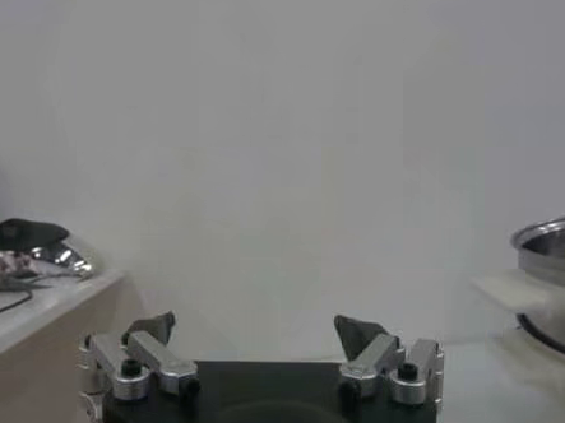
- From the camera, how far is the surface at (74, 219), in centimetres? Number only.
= 72.5
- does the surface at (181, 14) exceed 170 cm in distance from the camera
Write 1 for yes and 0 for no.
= 0
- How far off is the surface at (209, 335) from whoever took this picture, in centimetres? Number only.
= 72.6
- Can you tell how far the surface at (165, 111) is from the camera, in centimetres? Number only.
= 70.1
